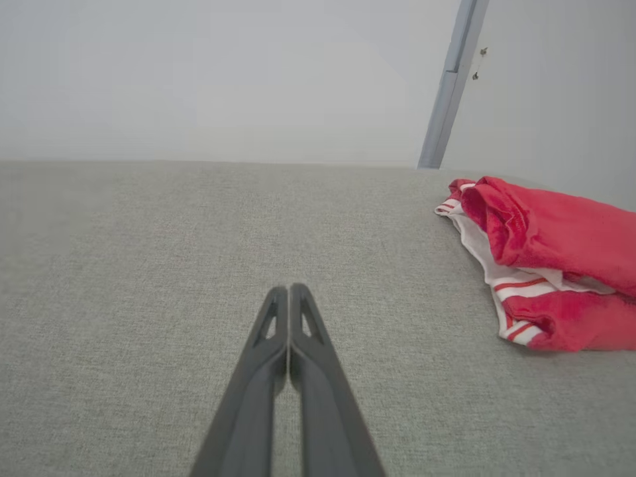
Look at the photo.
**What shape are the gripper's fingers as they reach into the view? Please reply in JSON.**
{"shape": "tapered"}

**I'd like the distance from the camera to the spot seen at (573,258).**
About 21.9 cm

**Report the depth value at point (590,309).**
About 21.9 cm

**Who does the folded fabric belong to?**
I can't tell from the photo who owns the fabric.

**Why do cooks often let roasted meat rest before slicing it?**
Resting helps the meat hold on to its juices, so less runs out when it is sliced.

**Given point (141,294) and point (217,69), return the one closer to the camera.**
Point (141,294)

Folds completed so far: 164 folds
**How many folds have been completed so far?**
So far, 164 folds have been completed.

**What's the z-distance of point (536,379) from the camera?**
About 19.4 cm

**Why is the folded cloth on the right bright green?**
The folded cloth on the right is actually red with some white, not green.

